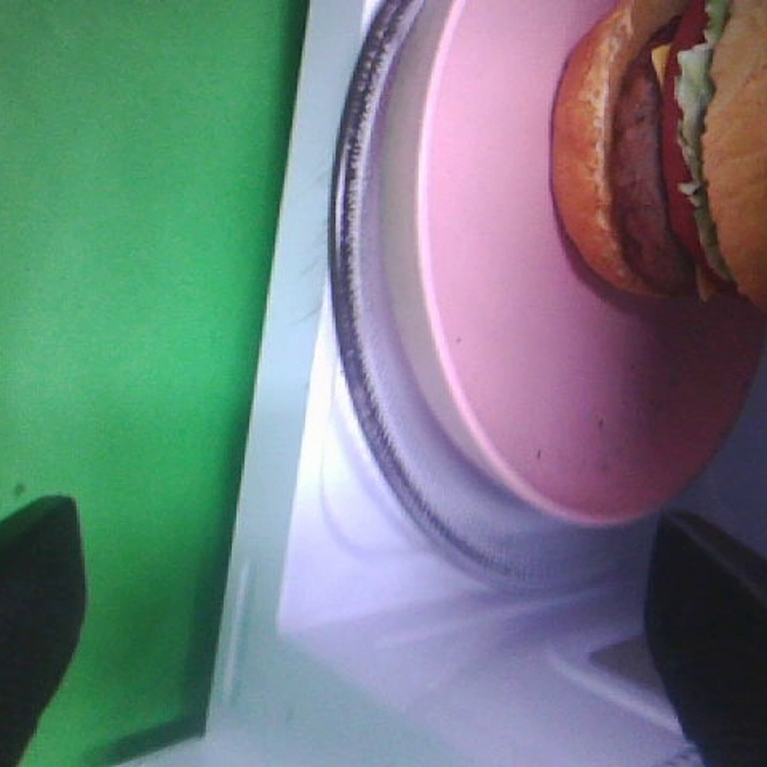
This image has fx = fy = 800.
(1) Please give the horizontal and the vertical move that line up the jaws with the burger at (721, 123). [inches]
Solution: right by 3.9 inches, up by 2.0 inches
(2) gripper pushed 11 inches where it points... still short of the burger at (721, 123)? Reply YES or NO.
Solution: NO
